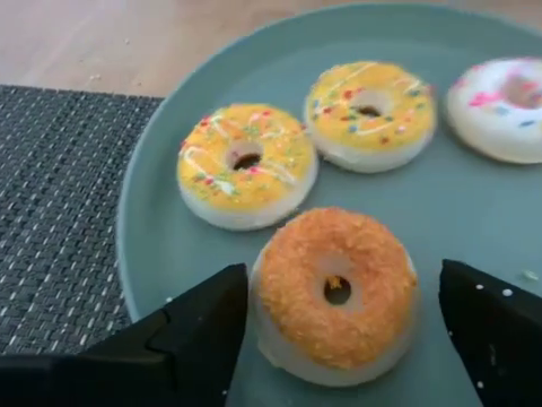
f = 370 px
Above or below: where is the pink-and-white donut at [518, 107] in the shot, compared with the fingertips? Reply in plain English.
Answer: The pink-and-white donut at [518, 107] appears above the fingertips in the shot.
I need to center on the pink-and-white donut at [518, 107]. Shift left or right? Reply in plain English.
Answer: Confirmed: right.
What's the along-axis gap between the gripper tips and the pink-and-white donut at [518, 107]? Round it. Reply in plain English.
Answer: Looks like 4 cm.
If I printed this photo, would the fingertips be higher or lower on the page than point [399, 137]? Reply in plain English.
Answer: In the photo, the fingertips appear lower than point [399, 137].
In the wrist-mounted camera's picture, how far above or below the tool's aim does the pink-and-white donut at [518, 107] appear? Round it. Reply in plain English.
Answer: I'd say 4 cm up.
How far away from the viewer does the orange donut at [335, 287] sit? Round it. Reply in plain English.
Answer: That's 10 cm.
